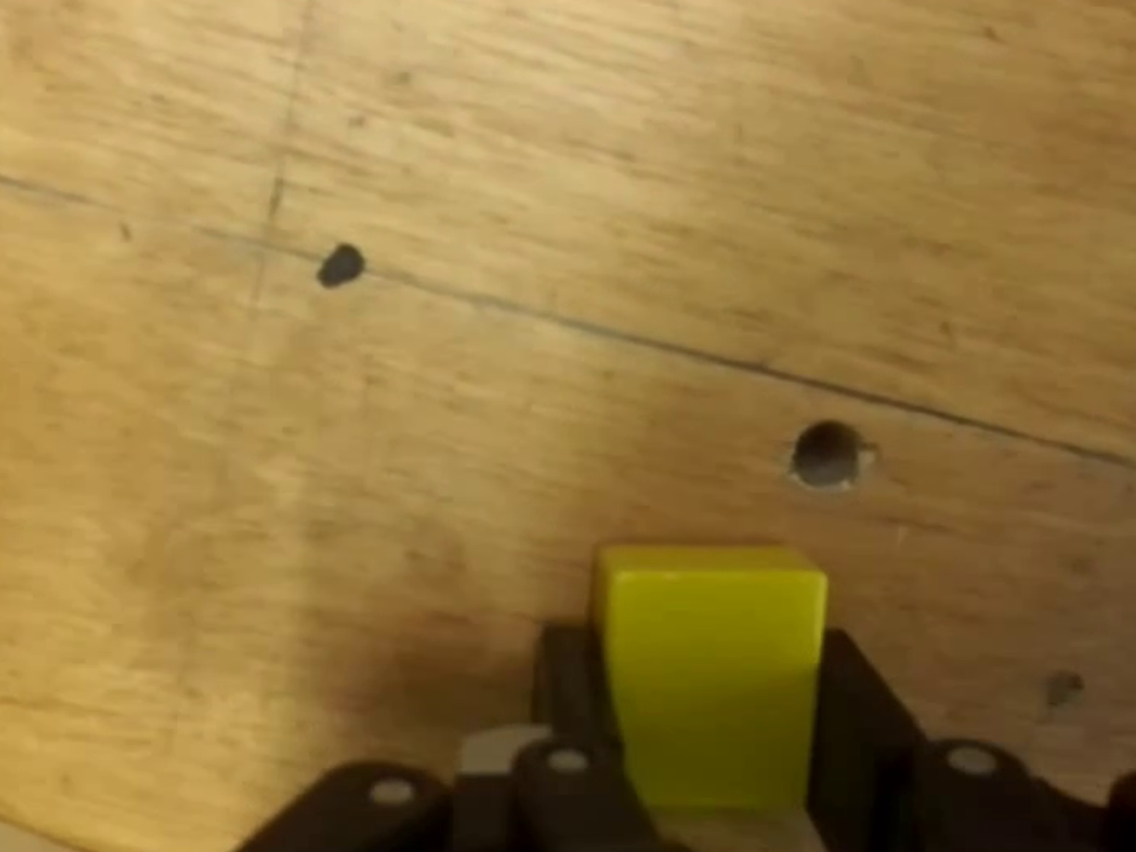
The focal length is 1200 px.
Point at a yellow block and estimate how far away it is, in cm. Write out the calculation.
Position in the image: (710, 613)
Edge pixels: (707, 806), (710, 546)
Apparent span = √((710 − 707)² + (806 − 546)²) = 260 px
Real span ≈ 3.4 cm
Depth = focal length × real span ÷ apparent span = 1200 × 3.4 ÷ 260 = 15.7 cm
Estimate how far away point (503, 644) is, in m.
0.170
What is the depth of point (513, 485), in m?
0.164
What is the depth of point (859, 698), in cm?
14.6
